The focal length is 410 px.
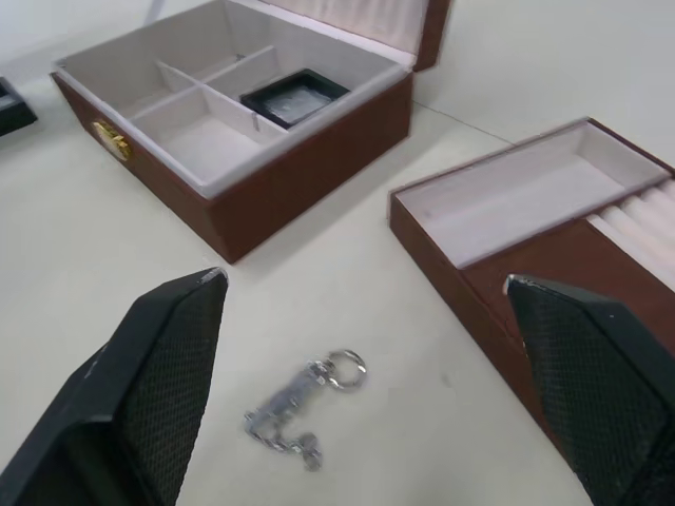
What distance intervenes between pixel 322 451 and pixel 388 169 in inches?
7.55

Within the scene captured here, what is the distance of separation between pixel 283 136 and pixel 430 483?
0.598 ft

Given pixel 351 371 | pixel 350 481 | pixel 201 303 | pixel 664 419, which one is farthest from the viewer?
pixel 351 371

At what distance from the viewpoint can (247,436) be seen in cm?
18.5

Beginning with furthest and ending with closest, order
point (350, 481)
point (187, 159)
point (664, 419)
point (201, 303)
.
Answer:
point (187, 159) > point (350, 481) > point (201, 303) > point (664, 419)

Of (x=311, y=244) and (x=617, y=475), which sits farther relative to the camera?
(x=311, y=244)

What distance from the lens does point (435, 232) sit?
0.248 m

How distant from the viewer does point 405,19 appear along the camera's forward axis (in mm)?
278

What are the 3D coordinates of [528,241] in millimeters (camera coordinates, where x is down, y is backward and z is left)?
(-5, -207, -98)

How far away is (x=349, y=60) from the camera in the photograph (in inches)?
11.79

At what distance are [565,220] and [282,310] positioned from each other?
0.159 metres

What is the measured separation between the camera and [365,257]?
247 mm

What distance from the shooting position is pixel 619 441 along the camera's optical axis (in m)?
0.065

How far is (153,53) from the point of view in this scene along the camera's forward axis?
1.151ft

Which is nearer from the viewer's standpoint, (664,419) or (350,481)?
(664,419)

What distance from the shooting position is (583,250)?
203mm

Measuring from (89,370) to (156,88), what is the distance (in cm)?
36.3

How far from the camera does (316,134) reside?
0.781 feet

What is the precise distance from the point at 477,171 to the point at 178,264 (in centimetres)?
18.9

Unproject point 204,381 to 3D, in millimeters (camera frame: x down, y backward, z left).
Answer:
(27, -86, 27)

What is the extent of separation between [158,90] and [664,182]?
1.258ft

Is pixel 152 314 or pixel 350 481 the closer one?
pixel 152 314

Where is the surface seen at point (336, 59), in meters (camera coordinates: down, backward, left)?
(-0.145, -0.309, -0.001)
